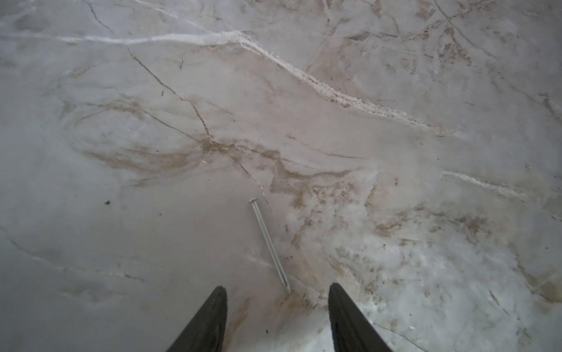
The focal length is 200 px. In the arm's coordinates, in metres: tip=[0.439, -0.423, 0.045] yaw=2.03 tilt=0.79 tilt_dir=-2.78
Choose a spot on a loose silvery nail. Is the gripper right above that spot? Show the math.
Loose silvery nail: at (269, 243)
Spot straight below the gripper: (273, 284)
Gap right in the image ≈ -0.003 m
Gap up in the image ≈ 0.023 m
Image right, in the arm's axes = (cos(yaw), sin(yaw)) = (cos(2.03), sin(2.03)) = (-0.443, 0.896)
Image up, in the arm's axes = (-sin(yaw), cos(yaw)) = (-0.896, -0.443)
Move = gap right × image right + gap up × image up = -0.003 × (-0.443, 0.896) + 0.023 × (-0.896, -0.443) = (-0.019, -0.013) m
New position = tip + move = (0.439, -0.423) + (-0.019, -0.013) = (0.420, -0.436) m
Distance to move = √((-0.019)² + (-0.013)²) = 0.023 m
Lined up (within 0.02 m)? 0.023 ≥ 0.02, so no
